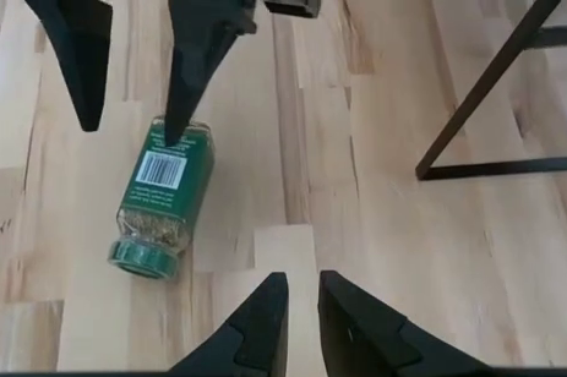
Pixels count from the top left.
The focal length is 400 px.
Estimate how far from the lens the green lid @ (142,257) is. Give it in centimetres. 25.0 cm.
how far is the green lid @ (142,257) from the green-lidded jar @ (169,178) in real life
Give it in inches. 2.1 in.
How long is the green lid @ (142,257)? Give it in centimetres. 4.3 cm.
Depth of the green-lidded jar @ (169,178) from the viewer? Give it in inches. 10.2 in.
